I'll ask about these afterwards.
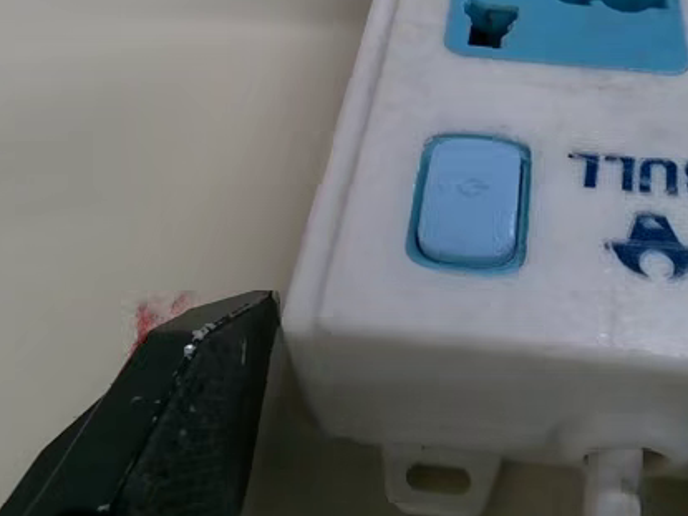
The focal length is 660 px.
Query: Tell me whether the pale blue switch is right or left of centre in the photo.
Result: right
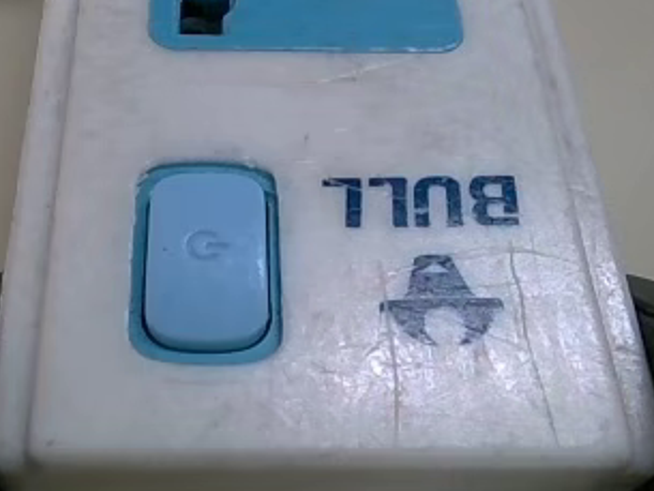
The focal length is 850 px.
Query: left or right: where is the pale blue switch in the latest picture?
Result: left
